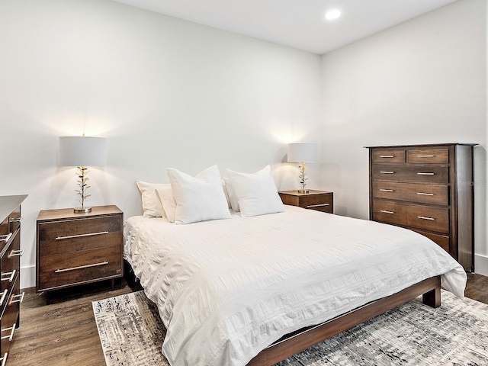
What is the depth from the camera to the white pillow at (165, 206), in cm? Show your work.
Edges: (162, 187), (172, 222)
True size parallel to the image plane: about 35.7 cm
Size in the image = sqrt((172 - 162)^2 + (222 - 187)^2) = 36 px
Focal length: about 300 px
Depth = focal length * true size / size in the image = 300 * 35.7 / 36 = 297.5 cm
